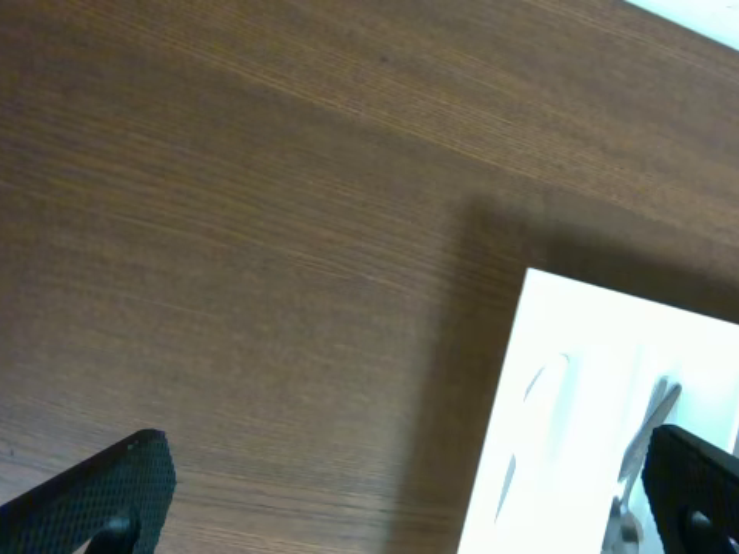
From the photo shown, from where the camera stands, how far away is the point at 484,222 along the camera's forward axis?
34.5cm

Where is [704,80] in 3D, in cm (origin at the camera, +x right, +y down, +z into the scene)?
(26.0, -15.3, 36.3)

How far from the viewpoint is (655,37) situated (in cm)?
35.8

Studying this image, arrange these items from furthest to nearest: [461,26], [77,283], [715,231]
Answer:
1. [715,231]
2. [461,26]
3. [77,283]

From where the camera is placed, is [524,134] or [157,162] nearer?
[157,162]

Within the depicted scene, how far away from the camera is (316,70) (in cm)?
33.0

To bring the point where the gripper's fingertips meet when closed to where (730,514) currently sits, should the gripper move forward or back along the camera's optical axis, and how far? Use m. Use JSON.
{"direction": "back", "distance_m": 0.028}

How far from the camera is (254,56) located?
32.5 cm

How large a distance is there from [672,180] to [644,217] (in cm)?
3.8

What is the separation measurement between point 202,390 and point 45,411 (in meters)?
0.09

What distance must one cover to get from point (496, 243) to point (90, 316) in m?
0.26

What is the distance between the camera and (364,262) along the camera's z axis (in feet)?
1.10

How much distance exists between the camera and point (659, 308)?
0.31 meters

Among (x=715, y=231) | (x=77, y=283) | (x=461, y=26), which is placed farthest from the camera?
(x=715, y=231)

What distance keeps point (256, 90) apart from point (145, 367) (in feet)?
0.61

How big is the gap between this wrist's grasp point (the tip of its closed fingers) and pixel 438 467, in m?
0.27

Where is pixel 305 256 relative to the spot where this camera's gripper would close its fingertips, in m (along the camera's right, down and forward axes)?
(-0.048, -0.047, 0.236)

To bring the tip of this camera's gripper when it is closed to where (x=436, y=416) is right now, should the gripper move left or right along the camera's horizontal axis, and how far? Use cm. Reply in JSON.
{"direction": "right", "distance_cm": 3.9}

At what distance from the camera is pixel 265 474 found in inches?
13.00

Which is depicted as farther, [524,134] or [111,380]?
[524,134]

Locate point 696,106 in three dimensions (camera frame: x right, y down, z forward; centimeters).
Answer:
(25.3, -13.2, 36.3)

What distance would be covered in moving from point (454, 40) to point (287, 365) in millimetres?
247

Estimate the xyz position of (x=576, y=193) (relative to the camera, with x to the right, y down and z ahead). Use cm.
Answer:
(15.1, -6.1, 35.2)

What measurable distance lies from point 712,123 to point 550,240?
0.17m

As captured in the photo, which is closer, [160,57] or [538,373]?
[160,57]

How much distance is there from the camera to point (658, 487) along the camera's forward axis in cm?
8.7

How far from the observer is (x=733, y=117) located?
1.203 ft
